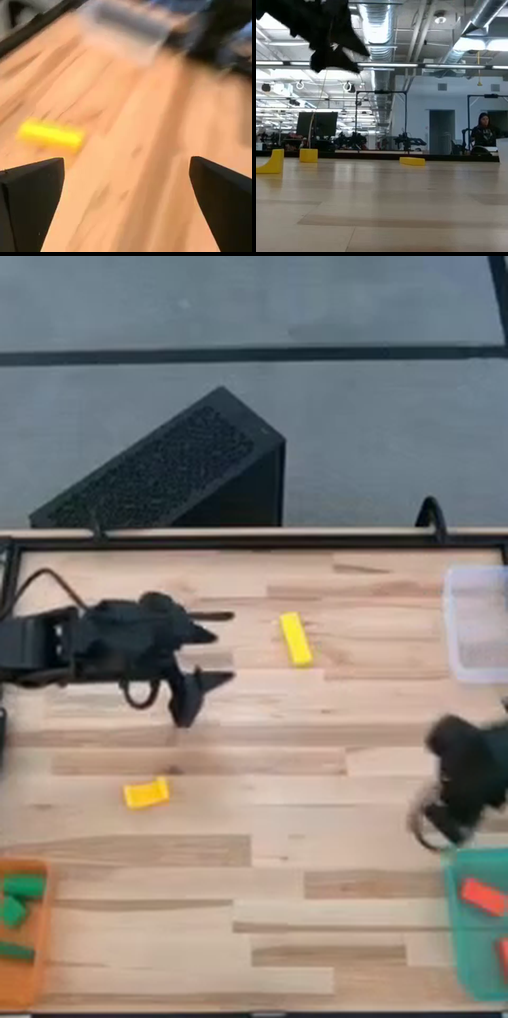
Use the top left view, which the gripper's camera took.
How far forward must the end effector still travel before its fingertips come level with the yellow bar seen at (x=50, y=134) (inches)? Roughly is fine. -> About 8 in.
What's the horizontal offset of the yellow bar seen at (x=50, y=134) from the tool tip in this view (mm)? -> Around 91 mm to the left.
